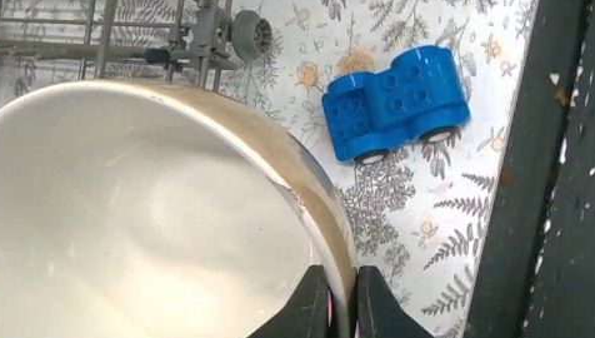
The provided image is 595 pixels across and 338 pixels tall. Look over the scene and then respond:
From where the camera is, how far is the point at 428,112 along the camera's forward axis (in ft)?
1.102

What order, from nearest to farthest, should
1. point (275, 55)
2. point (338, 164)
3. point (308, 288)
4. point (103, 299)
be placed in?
point (308, 288)
point (103, 299)
point (338, 164)
point (275, 55)

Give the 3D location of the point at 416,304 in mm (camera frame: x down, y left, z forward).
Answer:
(92, -82, 355)

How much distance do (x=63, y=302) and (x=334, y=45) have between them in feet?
0.924

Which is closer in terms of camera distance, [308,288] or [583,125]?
[308,288]

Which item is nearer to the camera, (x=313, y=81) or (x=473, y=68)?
(x=473, y=68)

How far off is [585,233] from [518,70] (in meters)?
0.114

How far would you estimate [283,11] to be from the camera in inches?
16.89

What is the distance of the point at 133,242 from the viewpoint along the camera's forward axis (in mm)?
195

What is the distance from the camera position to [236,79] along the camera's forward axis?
0.440 meters

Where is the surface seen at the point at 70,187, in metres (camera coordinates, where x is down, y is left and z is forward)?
(0.006, 0.071, 0.177)

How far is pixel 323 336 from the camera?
96 millimetres

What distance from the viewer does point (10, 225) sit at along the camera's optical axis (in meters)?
0.169

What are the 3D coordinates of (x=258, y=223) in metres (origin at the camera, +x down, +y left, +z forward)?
(0.019, 0.013, 0.188)

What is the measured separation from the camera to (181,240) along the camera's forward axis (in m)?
0.197

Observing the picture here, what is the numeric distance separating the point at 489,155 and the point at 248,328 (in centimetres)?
22.1

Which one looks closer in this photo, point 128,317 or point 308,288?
point 308,288

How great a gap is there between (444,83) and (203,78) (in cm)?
15.2

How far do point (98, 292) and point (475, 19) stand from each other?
294 mm

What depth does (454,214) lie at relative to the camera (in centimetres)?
35.2

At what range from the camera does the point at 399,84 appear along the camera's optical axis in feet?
1.119

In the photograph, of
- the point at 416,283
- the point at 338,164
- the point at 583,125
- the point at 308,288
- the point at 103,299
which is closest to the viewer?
the point at 308,288

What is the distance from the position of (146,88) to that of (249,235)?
2.84 inches
